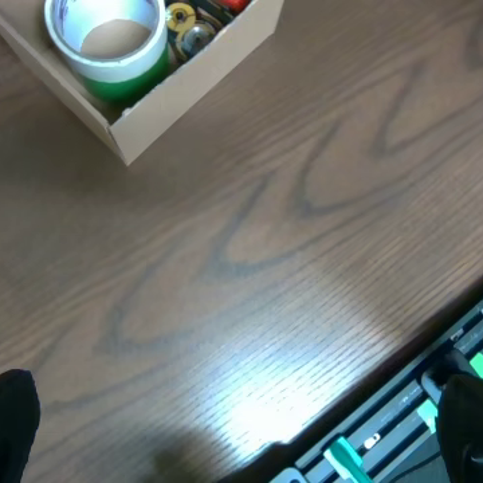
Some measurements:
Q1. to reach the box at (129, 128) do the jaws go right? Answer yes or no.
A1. no

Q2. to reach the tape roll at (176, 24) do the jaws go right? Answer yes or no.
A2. no

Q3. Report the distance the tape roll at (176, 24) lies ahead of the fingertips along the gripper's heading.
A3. The tape roll at (176, 24): 378 millimeters.

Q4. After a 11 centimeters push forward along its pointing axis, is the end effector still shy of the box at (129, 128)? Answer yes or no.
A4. yes

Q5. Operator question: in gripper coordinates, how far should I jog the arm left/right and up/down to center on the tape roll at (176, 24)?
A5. Move 55 millimeters left and 77 millimeters up.

